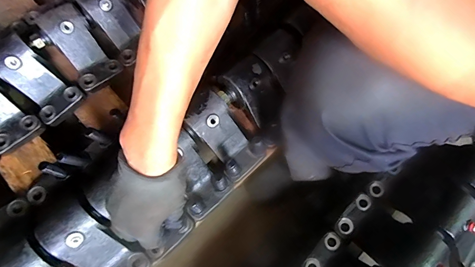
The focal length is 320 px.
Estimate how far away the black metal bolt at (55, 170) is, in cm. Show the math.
Edges: (39, 165), (69, 175)
Actual span ≈ 4.9 cm
Apparent span = sqrt((69 - 39)^2 + (175 - 165)^2) = 32 px
Distance = focal length * actual span / apparent span = 320 * 4.9 / 32 = 49.0 cm
